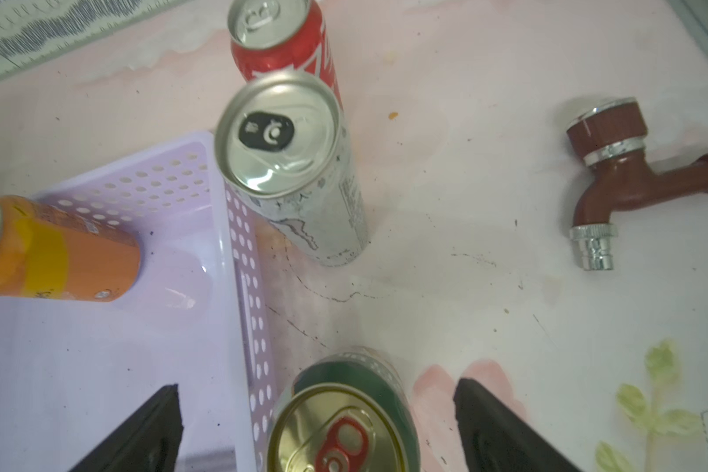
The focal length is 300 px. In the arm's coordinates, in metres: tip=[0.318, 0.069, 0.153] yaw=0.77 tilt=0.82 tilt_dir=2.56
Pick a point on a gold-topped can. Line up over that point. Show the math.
Gold-topped can: pixel (344, 447)
Spot straight below the gripper: (331, 387)
Offset right in the picture: about 0.005 m
Offset up in the picture: about -0.019 m
Picture right, in the arm's axes = (cos(yaw), sin(yaw)) = (cos(0.77), sin(0.77)) = (0.718, 0.696)
Picture up, in the arm's axes = (-sin(yaw), cos(yaw)) = (-0.696, 0.718)
Move = offset right * picture right + offset up * picture up = 0.005 * (0.718, 0.696) + (-0.019) * (-0.696, 0.718) = (0.017, -0.010) m
New position = tip + move = (0.318, 0.069) + (0.017, -0.010) = (0.335, 0.059) m
Length of the move = sqrt(0.017^2 + (-0.010)^2) = 0.01972 m
Lined up to begin with (within 0.02 m)? 0.01972 < 0.02, so yes
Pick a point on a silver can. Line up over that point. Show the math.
Silver can: pixel (283, 150)
Spot straight below the gripper: (331, 387)
Offset right in the picture: about -0.013 m
Offset up in the picture: about 0.083 m
Picture right, in the arm's axes = (cos(yaw), sin(yaw)) = (cos(0.77), sin(0.77)) = (0.718, 0.696)
Picture up, in the arm's axes = (-sin(yaw), cos(yaw)) = (-0.696, 0.718)
Move = offset right * picture right + offset up * picture up = -0.013 * (0.718, 0.696) + 0.083 * (-0.696, 0.718) = (-0.067, 0.051) m
New position = tip + move = (0.318, 0.069) + (-0.067, 0.051) = (0.251, 0.120) m
Length of the move = sqrt((-0.067)^2 + 0.051^2) = 0.084 m
Lined up to begin with (within 0.02 m)? 0.084 >= 0.02, so no
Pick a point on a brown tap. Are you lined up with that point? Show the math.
Brown tap: pixel (608, 132)
Spot straight below the gripper: (331, 387)
Offset right in the picture: about 0.175 m
Offset up in the picture: about 0.141 m
Picture right, in the arm's axes = (cos(yaw), sin(yaw)) = (cos(0.77), sin(0.77)) = (0.718, 0.696)
Picture up, in the arm's axes = (-sin(yaw), cos(yaw)) = (-0.696, 0.718)
Move = offset right * picture right + offset up * picture up = 0.175 * (0.718, 0.696) + 0.141 * (-0.696, 0.718) = (0.028, 0.223) m
New position = tip + move = (0.318, 0.069) + (0.028, 0.223) = (0.346, 0.292) m
Length of the move = sqrt(0.028^2 + 0.223^2) = 0.225 m
Lined up (within 0.02 m)? 0.225 >= 0.02, so no
